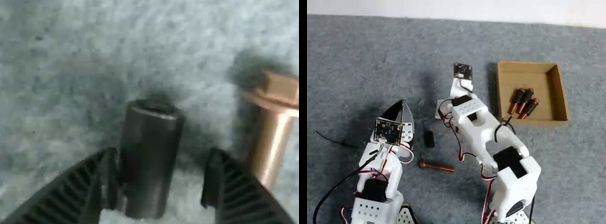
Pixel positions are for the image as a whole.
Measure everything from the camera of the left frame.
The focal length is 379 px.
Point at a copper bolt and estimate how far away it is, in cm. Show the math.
Position in the image: (274, 124)
Opposite edges: (248, 154), (296, 76)
Size in the image = √((296 − 248)² + (154 − 76)²) = 92 px
Real size ≈ 2.8 cm
Depth = focal length × real size / size in the image = 379 × 2.8 / 92 = 11.5 cm
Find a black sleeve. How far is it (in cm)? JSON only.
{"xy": [151, 149], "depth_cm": 11.0}
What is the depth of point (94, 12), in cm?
12.7
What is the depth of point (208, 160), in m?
0.118
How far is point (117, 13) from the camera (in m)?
0.126
